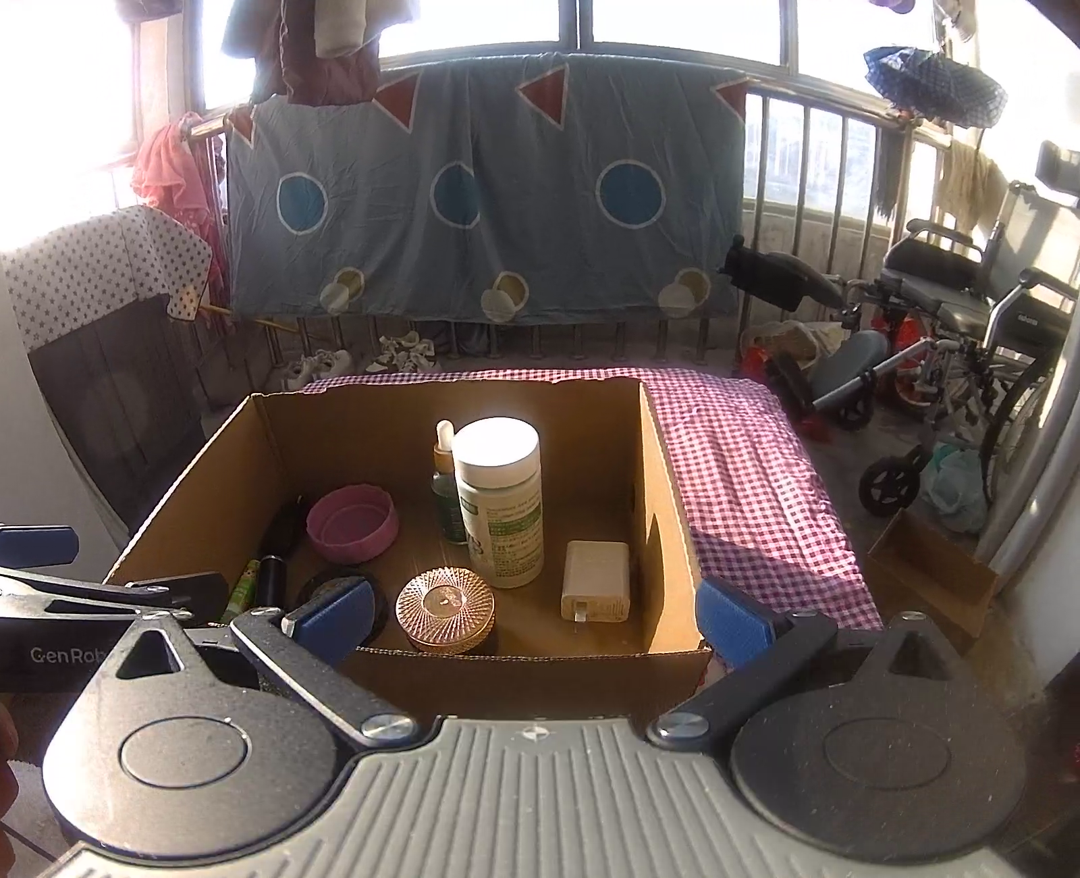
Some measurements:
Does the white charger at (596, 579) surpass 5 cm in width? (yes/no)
no

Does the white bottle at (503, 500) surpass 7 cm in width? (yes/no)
no

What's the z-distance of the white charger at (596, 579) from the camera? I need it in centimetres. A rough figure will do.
Maybe 29 cm.

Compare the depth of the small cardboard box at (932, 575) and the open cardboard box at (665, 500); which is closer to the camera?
The nearer one is the open cardboard box.

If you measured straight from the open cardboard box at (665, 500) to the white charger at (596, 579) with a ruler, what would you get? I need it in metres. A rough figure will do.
I'd say 0.08 m.

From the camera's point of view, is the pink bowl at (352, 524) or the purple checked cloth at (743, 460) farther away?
Farther: the purple checked cloth

